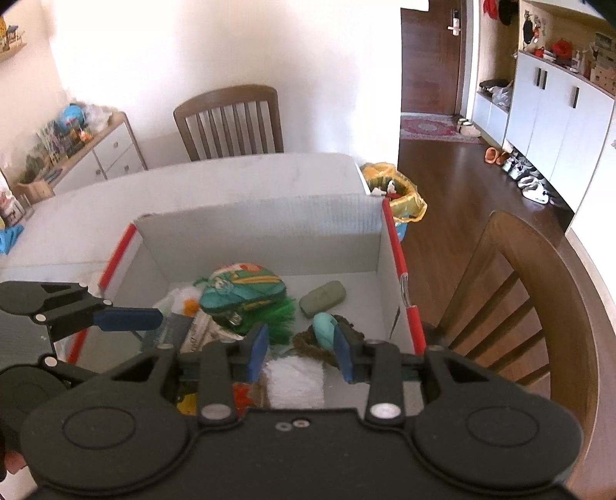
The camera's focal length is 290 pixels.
farther of the spot at (227,218) and the spot at (480,121)	The spot at (480,121).
estimated 3D distance, the spot at (155,431) to the spot at (227,218)	252 mm.
the spot at (155,431) camera range	45 mm.
depth of the spot at (503,127)	1711 mm.
camera-to-spot at (399,102) distance	1034 mm.
Euclidean the spot at (480,121)–the spot at (528,137)	723 mm.
additional distance the spot at (528,137) beyond the spot at (226,399)	1369 mm.
3D distance between the spot at (503,127) and the spot at (399,102)	1460 mm.
